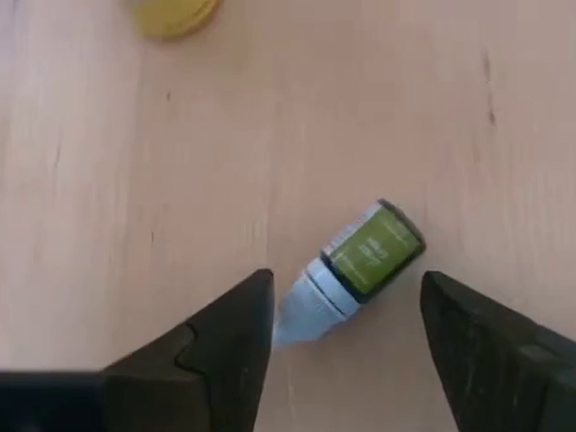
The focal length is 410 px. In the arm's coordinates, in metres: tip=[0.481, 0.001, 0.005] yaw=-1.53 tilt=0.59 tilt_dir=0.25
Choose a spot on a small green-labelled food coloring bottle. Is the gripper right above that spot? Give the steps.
Small green-labelled food coloring bottle: pixel (363, 257)
Going straight down, the gripper lands at: (354, 297)
Offset right in the picture ≈ 0.003 m
Offset up in the picture ≈ 0.009 m
Picture right, in the arm's axes = (cos(yaw), sin(yaw)) = (cos(-1.53), sin(-1.53)) = (0.041, -0.999)
Picture up, in the arm's axes = (-sin(yaw), cos(yaw)) = (0.999, 0.041)
Move = offset right * picture right + offset up * picture up = 0.003 * (0.041, -0.999) + 0.009 * (0.999, 0.041) = (0.009, -0.003) m
Target = tip + move = (0.481, 0.001) + (0.009, -0.003) = (0.490, -0.002) m
Distance to move = sqrt(0.009^2 + (-0.003)^2) = 0.009 m
Lined up (within 0.02 m)? 0.009 < 0.02, so yes
